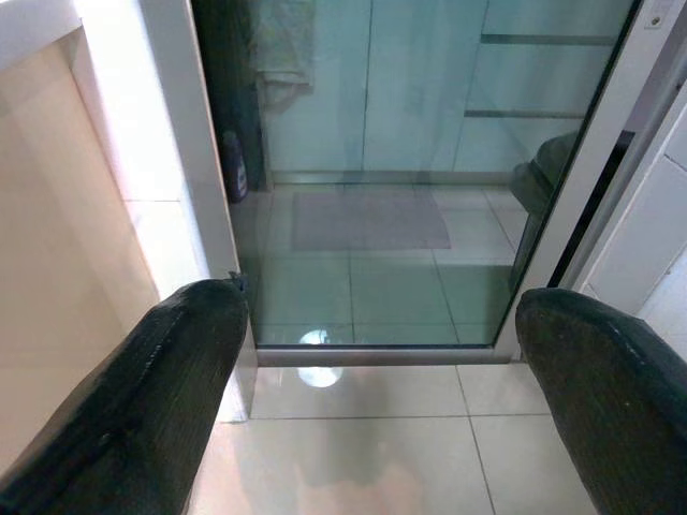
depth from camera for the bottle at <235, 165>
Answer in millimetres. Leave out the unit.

733

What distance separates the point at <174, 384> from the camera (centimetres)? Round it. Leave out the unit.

7

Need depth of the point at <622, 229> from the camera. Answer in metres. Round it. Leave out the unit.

0.75

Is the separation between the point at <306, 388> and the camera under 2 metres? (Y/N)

Y.

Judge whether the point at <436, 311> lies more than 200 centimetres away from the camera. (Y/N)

N.

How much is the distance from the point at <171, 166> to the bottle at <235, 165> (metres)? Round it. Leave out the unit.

0.25

